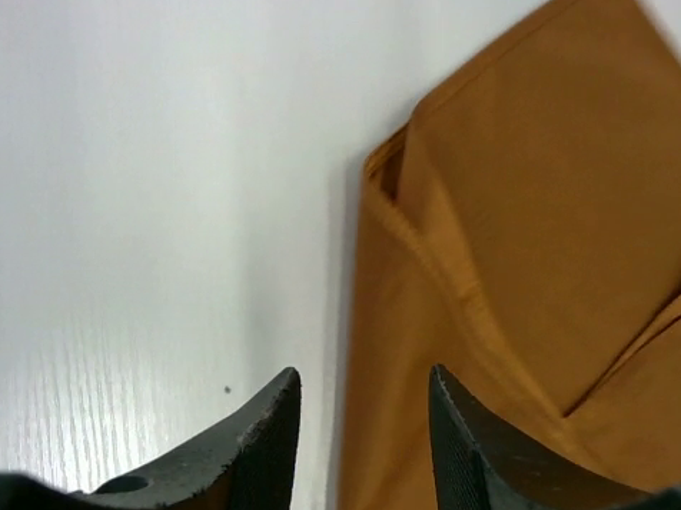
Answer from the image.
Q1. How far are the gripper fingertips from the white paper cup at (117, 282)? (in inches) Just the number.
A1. Can't see any white paper cup.

